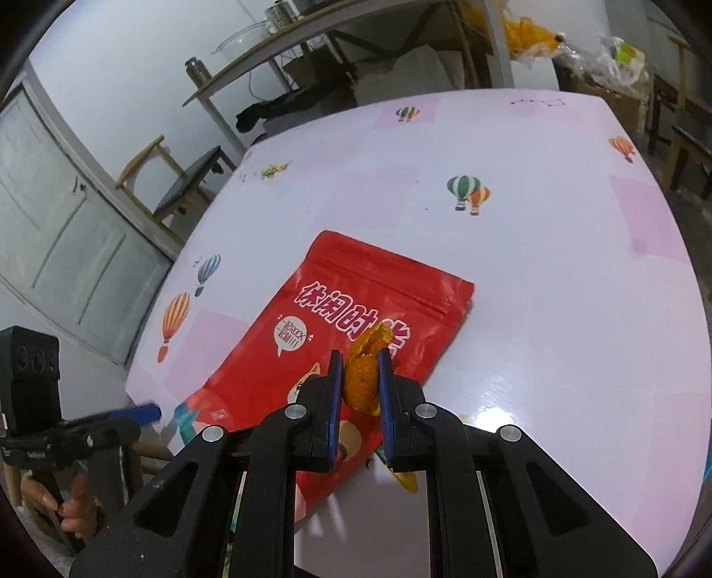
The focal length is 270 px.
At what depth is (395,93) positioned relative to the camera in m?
0.91

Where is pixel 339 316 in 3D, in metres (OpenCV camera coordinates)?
(-0.014, 0.015, 0.171)

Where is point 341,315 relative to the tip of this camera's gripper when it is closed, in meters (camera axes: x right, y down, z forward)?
(-0.015, -0.022, 0.042)

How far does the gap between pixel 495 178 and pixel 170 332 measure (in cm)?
39.6

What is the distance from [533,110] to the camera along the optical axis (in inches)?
9.68

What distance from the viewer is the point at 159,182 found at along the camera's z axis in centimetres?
106.3

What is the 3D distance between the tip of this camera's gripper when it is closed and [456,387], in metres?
0.06

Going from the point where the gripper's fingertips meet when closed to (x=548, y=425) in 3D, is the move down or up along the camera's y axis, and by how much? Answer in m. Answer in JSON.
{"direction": "down", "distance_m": 0.034}

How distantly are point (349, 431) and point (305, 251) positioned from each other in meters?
0.17

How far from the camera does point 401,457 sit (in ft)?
0.20

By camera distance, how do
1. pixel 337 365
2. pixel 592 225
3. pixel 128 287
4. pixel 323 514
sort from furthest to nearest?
pixel 128 287 → pixel 592 225 → pixel 323 514 → pixel 337 365

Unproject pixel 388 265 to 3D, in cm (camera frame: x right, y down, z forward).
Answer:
(1.7, -1.8, 17.6)

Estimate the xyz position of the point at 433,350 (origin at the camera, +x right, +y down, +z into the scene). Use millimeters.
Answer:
(39, 32, 148)

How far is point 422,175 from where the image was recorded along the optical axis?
0.25m

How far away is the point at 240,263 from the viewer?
28.8 cm

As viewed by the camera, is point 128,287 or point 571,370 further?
point 128,287

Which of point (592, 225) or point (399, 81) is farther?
point (399, 81)

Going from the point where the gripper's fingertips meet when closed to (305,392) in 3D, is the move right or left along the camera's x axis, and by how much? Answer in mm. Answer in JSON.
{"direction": "left", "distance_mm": 20}

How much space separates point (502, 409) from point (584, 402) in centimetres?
5.2

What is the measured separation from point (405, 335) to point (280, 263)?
0.16 m

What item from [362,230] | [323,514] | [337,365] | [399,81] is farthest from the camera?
[399,81]

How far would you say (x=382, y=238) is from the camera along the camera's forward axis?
224 millimetres

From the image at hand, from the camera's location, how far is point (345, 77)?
0.95m

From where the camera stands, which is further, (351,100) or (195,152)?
(195,152)

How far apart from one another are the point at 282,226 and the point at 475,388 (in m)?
0.25

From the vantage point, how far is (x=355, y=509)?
12.0 centimetres

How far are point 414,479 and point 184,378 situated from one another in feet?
0.77
